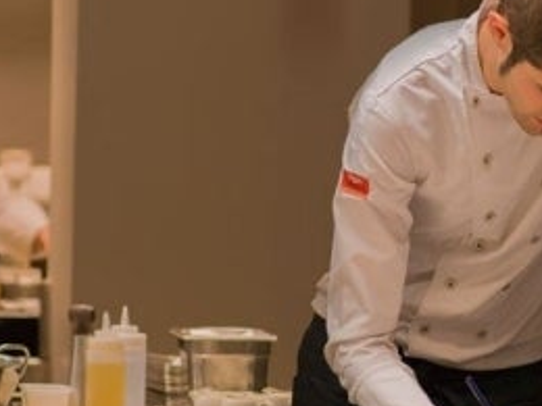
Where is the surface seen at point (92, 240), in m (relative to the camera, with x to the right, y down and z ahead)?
(-0.40, 0.08, 10.76)

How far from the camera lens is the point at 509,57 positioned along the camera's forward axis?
6450 mm

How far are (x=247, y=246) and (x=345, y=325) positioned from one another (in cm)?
404

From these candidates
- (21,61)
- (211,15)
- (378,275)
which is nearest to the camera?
(378,275)

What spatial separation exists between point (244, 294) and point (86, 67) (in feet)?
2.03

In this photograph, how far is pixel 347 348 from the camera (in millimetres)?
6762

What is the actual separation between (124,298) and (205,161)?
0.36 metres

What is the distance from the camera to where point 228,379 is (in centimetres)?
852

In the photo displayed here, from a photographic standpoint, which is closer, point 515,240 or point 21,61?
point 515,240

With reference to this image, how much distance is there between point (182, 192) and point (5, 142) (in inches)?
132

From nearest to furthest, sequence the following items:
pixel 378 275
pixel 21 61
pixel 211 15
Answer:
1. pixel 378 275
2. pixel 211 15
3. pixel 21 61

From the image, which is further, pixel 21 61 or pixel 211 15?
pixel 21 61

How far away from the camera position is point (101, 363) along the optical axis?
8.23 metres

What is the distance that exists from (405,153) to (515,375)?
22.6 inches

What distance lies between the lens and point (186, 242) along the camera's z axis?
10.7m

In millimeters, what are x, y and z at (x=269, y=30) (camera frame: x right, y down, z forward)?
(-2, -386, 10748)

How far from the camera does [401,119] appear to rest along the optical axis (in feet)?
22.5

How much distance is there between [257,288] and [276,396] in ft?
8.44

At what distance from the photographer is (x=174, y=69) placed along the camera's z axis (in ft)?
35.3

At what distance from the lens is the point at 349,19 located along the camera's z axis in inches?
426

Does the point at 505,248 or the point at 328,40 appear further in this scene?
the point at 328,40

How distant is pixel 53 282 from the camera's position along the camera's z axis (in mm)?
11898

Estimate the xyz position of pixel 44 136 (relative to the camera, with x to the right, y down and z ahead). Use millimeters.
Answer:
(-662, -195, 14132)
